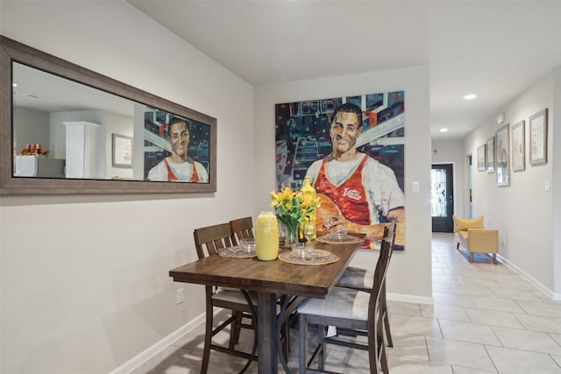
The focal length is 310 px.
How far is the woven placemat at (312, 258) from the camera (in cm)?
188.2
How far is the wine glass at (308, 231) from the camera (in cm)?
225.4
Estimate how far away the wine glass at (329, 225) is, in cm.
361.1
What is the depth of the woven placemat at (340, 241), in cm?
254.1
